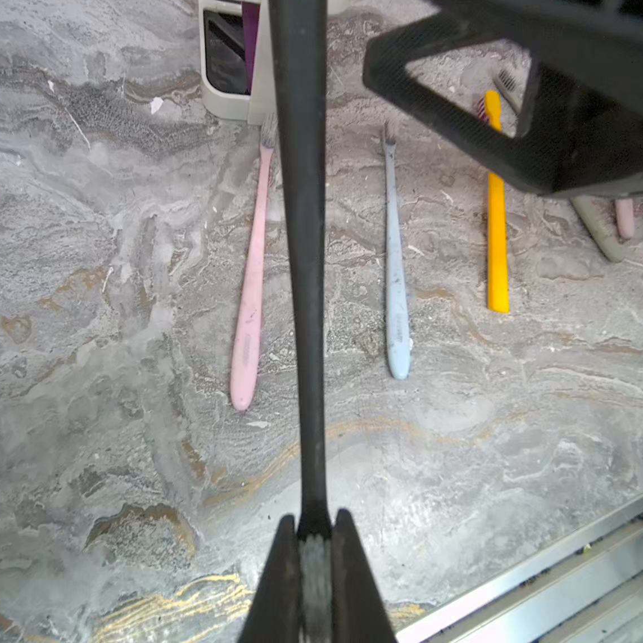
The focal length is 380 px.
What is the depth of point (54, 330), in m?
0.21
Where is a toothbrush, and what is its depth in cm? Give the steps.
Pixel: (398, 327)
Edges: (387, 122), (400, 379)
Size in the image = √((400 - 387)² + (379 - 122)²) = 257 px
Actual size ≈ 18.1 cm
Depth = focal length × actual size / size in the image = 380 × 18.1 / 257 = 26.8 cm
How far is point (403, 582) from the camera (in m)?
0.22
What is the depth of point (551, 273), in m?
0.30
